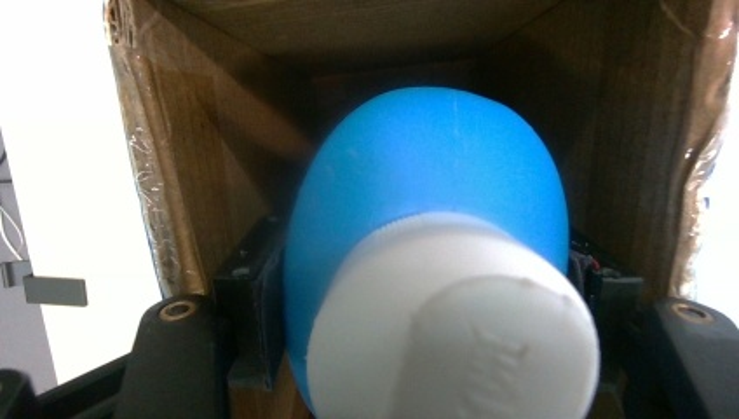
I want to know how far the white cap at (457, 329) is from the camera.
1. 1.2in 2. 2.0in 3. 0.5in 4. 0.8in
2
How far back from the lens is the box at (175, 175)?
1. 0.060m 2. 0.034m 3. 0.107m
1
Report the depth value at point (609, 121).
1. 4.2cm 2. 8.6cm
2
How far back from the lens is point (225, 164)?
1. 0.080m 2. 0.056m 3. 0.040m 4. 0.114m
1
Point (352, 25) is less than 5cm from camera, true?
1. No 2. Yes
1
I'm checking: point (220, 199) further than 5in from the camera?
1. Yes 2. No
2
